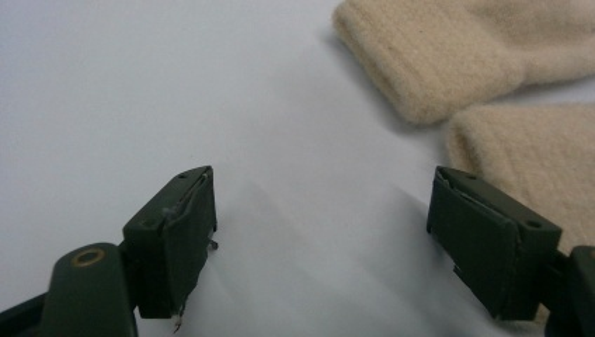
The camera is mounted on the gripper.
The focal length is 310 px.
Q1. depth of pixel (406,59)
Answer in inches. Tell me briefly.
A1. It's about 4.8 inches away.

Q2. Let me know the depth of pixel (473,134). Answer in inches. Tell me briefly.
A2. 4.1 inches or so.

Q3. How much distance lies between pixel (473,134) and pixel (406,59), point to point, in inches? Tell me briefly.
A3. 1.6 inches or so.

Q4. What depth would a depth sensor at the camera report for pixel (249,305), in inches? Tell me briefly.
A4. Somewhere near 3.7 inches.

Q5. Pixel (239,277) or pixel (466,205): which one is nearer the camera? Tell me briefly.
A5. Pixel (466,205), by the look of it.

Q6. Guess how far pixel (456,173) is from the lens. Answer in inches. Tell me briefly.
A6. Close to 3.3 inches.

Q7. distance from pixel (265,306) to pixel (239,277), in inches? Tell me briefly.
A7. Looks like 0.5 inches.

